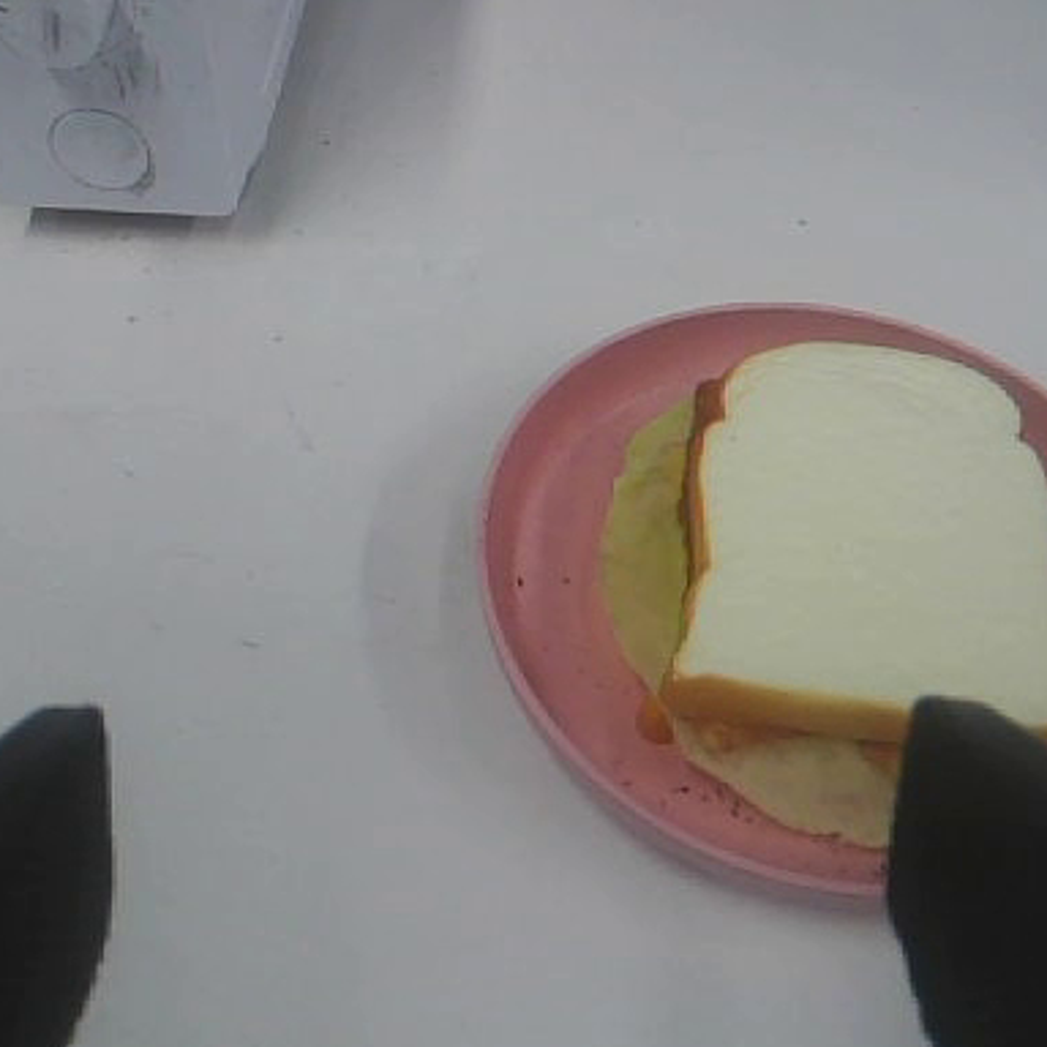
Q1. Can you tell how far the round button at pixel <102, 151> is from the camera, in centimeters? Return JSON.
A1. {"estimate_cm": 50.3}

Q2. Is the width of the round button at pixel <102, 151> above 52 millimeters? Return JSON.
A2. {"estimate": false}

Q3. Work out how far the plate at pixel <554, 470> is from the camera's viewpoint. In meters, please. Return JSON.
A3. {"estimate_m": 0.446}

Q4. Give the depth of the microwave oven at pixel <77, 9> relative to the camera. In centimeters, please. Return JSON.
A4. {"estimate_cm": 44.2}

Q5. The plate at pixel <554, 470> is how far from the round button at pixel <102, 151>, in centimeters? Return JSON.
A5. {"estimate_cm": 20.9}

